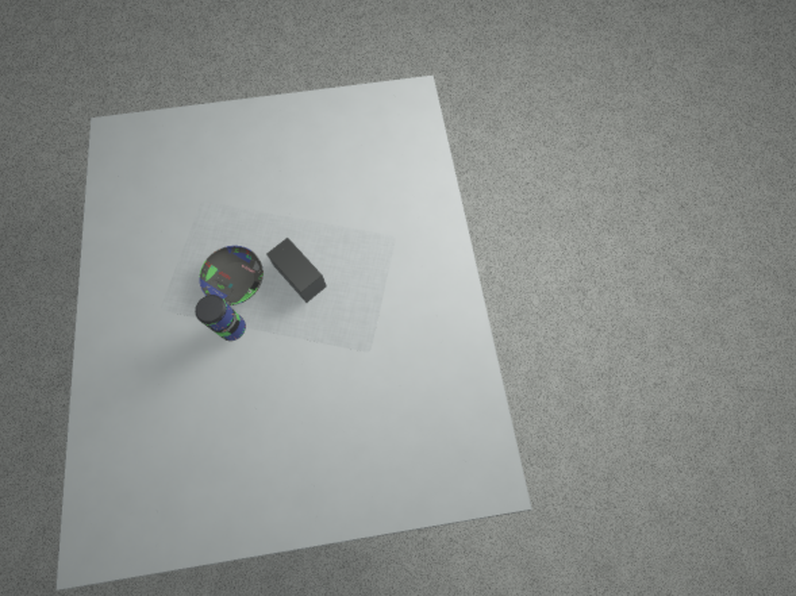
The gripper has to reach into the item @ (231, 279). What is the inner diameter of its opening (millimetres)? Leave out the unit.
122
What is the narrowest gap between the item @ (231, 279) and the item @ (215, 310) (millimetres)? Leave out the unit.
12
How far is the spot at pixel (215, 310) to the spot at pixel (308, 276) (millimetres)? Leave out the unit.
181
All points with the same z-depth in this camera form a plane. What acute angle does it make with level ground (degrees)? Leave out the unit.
18
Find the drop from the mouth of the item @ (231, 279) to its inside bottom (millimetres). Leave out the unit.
29
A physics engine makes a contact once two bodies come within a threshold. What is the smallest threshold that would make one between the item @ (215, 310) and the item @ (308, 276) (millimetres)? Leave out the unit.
112
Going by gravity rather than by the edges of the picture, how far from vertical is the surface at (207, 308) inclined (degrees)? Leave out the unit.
90
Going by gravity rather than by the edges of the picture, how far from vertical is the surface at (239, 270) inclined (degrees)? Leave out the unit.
89
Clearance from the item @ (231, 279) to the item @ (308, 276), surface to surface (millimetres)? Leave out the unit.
18
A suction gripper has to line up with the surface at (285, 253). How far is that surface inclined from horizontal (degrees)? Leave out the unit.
0
